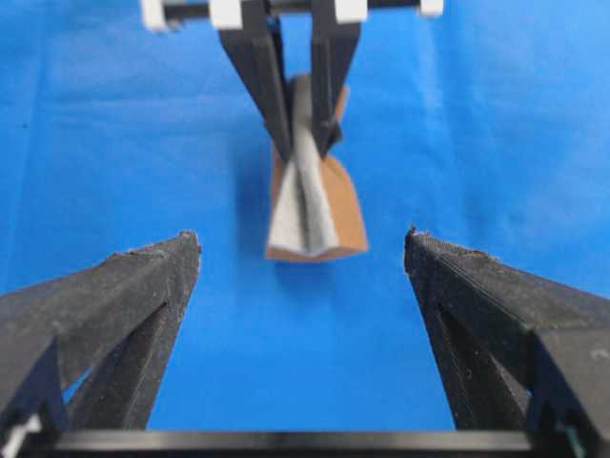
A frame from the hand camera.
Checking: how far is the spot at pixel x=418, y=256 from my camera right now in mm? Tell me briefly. Roughly 152 mm.
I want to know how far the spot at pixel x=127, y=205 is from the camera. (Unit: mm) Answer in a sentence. It's roughly 380 mm from the lens.
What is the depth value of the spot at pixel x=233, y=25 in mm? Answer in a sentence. It's 250 mm away.
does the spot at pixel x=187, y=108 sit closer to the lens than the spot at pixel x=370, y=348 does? Nope
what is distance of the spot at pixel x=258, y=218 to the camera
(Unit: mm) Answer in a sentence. It's roughly 370 mm from the lens.
